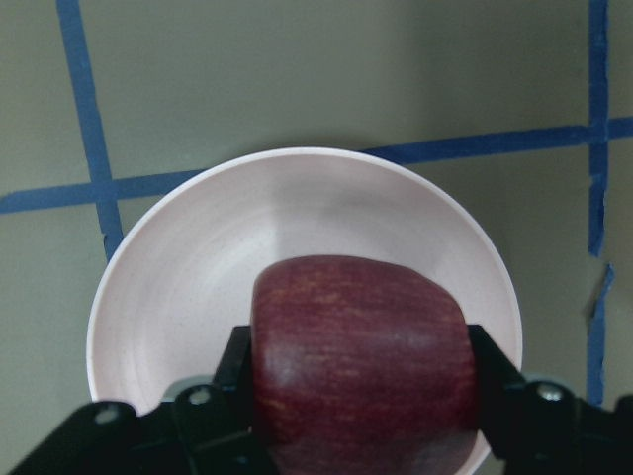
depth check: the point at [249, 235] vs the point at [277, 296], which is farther The point at [249, 235]
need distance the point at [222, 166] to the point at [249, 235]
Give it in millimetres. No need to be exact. Roughly 41 mm
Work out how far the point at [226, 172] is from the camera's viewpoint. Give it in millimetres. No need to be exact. Roughly 193 mm
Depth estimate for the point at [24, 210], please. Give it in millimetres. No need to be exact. Roughly 218 mm
